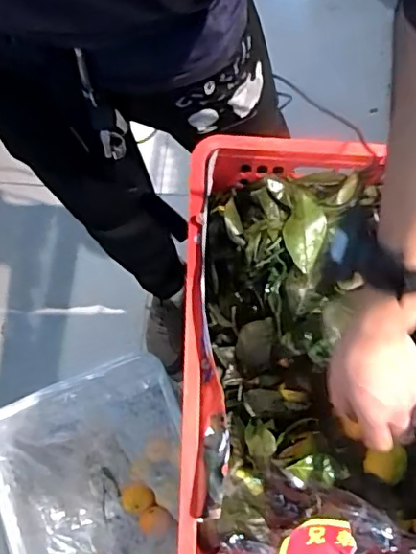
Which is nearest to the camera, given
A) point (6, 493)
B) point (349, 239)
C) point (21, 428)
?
point (349, 239)

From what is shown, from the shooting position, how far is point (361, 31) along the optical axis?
1.558 m

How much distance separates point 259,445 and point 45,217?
0.995 metres

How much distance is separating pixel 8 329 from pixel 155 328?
1.271 ft

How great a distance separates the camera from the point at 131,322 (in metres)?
1.355

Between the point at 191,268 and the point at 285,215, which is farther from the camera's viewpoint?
the point at 285,215

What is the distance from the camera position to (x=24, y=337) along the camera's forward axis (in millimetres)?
1370

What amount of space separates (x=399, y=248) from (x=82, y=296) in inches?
41.64

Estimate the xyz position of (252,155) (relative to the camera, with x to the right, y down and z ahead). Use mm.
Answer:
(55, -145, 676)

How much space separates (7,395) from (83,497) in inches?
14.07

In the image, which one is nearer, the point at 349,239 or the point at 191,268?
the point at 349,239

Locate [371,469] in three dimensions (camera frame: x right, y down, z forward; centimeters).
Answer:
(19.4, 22.9, 62.2)

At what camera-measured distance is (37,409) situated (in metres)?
1.031

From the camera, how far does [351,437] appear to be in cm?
64.4

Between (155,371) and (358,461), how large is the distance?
0.472 metres

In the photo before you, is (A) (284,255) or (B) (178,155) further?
(B) (178,155)

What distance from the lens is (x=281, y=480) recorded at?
638 mm

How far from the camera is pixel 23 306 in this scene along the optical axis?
1397 mm

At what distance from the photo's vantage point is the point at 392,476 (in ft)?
2.051

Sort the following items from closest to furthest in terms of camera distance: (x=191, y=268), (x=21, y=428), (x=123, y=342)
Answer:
(x=191, y=268), (x=21, y=428), (x=123, y=342)

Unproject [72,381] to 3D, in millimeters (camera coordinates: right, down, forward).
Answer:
(-253, 199, 1025)

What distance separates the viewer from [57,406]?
1.077m

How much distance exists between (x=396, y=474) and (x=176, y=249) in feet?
2.267
